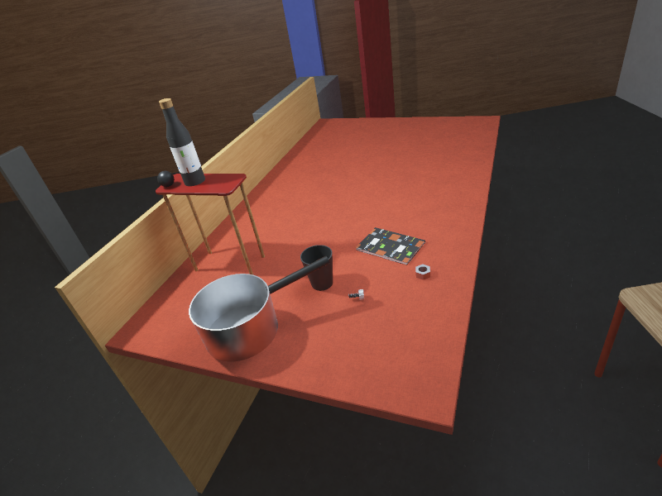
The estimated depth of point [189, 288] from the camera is 1.32 metres.
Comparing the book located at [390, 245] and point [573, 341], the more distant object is point [573, 341].
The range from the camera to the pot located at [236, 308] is 1.21 metres.
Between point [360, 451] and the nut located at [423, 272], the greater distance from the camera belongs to point [360, 451].
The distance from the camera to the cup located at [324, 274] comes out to 1.18 metres.
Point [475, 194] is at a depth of 1.51 metres.
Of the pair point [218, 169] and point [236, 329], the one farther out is point [218, 169].
